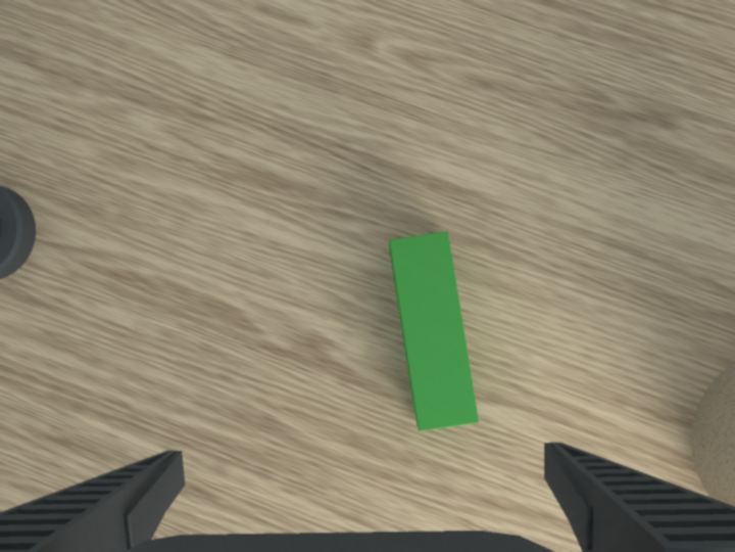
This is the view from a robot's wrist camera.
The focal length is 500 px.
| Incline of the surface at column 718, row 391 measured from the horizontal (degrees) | 84 |
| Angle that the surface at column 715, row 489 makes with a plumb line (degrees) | 6 |
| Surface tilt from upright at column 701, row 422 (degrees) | 7 |
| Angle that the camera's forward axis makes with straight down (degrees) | 4 |
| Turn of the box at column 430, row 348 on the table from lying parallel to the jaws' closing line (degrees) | 83 |
